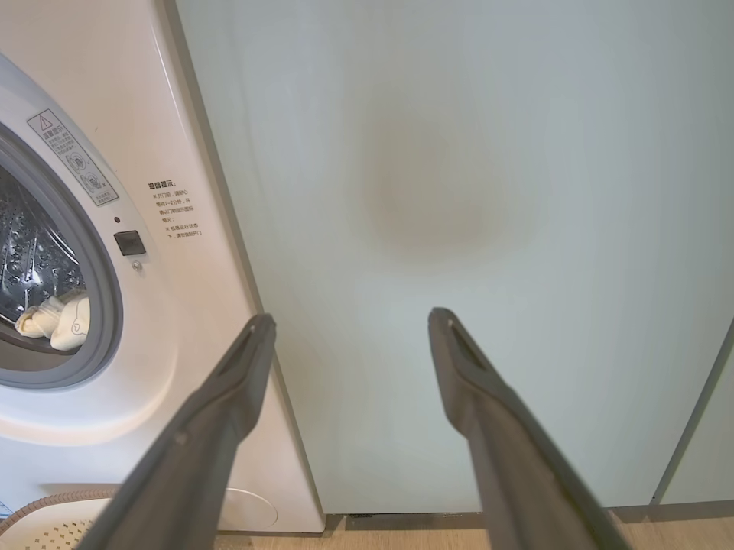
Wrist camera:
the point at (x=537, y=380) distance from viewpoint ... 0.37 meters
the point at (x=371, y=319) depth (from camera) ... 0.33 meters
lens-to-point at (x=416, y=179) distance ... 0.27 meters
